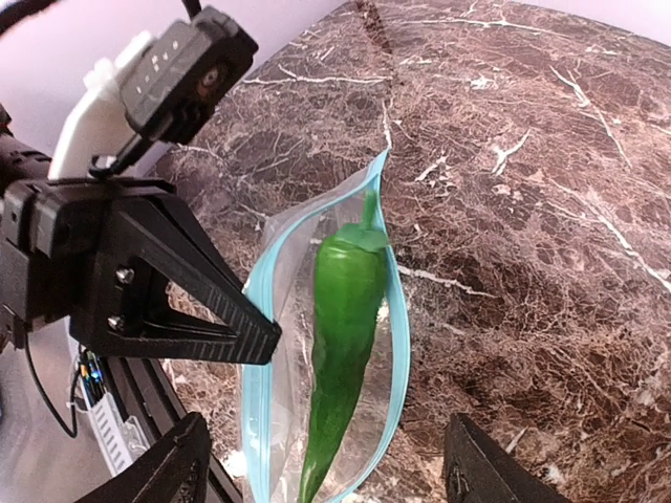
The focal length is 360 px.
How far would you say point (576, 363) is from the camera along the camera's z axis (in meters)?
0.193

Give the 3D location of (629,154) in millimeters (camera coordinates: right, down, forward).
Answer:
(280, -90, 241)

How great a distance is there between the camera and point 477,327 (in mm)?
234

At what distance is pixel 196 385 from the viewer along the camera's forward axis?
0.298 m

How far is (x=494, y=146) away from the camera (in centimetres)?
30.4

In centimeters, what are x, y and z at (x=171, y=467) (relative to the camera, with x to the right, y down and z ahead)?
(-3.6, 5.0, 6.7)

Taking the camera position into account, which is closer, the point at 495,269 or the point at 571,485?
the point at 571,485

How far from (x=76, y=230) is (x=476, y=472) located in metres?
0.137

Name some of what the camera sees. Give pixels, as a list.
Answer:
- long bright green pepper [346,304]

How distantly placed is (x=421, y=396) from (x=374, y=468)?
6.0cm

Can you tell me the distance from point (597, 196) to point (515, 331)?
0.140 metres

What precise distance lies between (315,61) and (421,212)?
0.353m

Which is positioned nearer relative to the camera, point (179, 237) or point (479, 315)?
point (179, 237)

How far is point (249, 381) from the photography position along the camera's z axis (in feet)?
0.451

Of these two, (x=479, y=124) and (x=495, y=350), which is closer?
(x=495, y=350)

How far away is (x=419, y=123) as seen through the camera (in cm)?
35.5

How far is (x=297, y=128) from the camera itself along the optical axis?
430 millimetres

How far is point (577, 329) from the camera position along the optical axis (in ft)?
0.665
